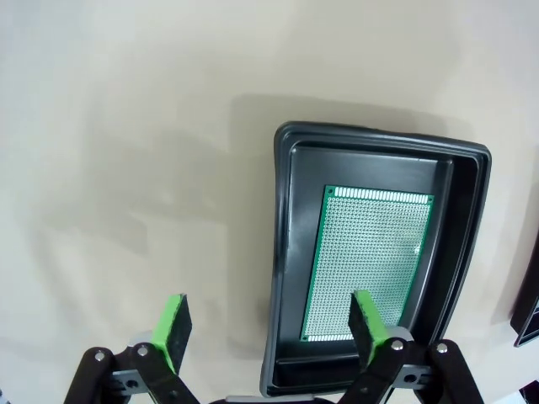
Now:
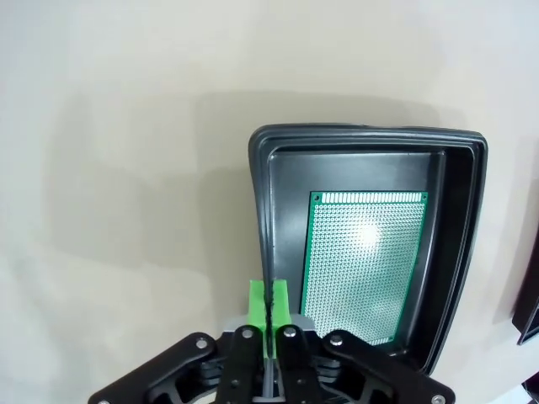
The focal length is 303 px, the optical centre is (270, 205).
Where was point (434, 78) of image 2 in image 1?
[442, 88]
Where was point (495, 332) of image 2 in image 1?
[493, 332]
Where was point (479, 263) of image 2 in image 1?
[479, 262]
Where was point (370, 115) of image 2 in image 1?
[383, 119]
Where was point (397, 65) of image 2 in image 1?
[408, 75]
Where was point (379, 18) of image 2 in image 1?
[394, 32]
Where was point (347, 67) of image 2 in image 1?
[364, 75]
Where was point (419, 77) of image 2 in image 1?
[429, 87]
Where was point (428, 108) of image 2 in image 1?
[435, 114]
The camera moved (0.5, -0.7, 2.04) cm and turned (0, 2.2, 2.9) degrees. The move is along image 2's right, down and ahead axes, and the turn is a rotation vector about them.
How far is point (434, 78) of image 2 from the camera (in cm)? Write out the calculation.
In image 1: (442, 88)
Lens distortion: too large to triangulate
Depth ≈ 15.6 cm
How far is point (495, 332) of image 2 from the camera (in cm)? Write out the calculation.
In image 1: (493, 332)
Lens distortion: too large to triangulate
Depth ≈ 24.0 cm
